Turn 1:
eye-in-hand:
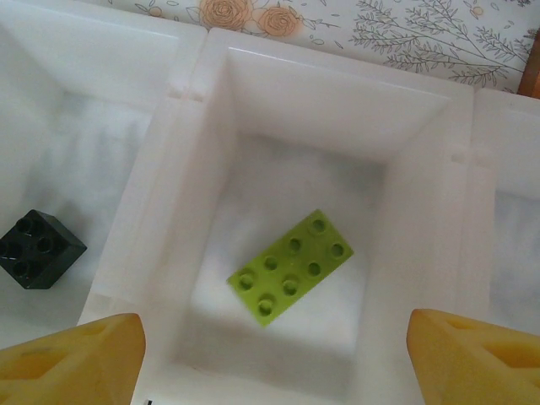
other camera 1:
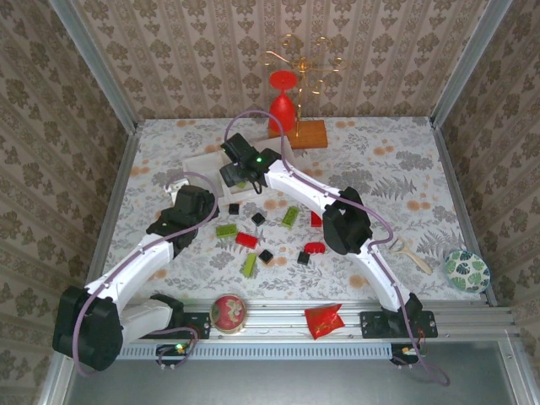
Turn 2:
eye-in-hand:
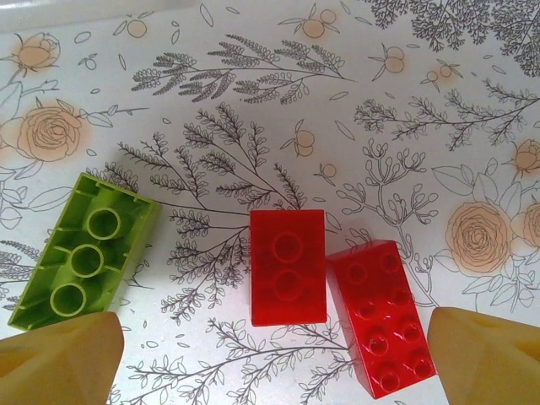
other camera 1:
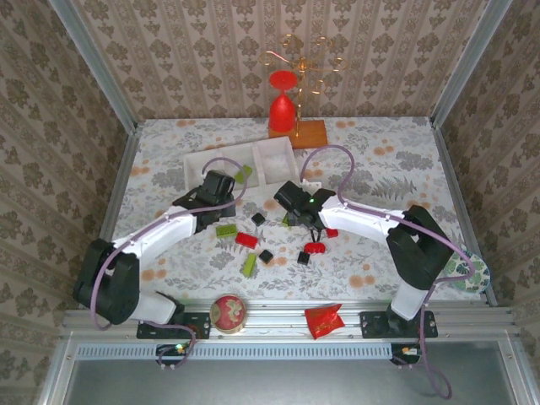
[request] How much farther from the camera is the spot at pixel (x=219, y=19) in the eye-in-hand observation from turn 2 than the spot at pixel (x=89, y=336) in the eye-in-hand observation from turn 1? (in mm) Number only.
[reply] 92
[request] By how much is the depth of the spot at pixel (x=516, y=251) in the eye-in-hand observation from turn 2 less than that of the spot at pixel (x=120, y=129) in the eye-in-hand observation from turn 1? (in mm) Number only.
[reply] 38
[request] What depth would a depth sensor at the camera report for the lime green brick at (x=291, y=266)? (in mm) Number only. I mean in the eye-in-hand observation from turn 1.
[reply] 176
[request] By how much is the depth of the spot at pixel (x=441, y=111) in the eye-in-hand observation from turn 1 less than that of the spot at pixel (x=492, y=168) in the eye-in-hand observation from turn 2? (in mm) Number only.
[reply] 26
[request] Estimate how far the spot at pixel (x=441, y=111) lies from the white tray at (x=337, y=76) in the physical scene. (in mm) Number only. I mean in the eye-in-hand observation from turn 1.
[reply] 52
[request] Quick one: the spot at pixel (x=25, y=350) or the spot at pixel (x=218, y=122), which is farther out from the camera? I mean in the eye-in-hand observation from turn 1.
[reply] spot at pixel (x=218, y=122)
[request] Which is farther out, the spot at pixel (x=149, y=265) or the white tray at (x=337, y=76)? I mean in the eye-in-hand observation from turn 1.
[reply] white tray at (x=337, y=76)
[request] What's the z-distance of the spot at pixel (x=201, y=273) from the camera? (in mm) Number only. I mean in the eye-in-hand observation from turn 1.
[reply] 194
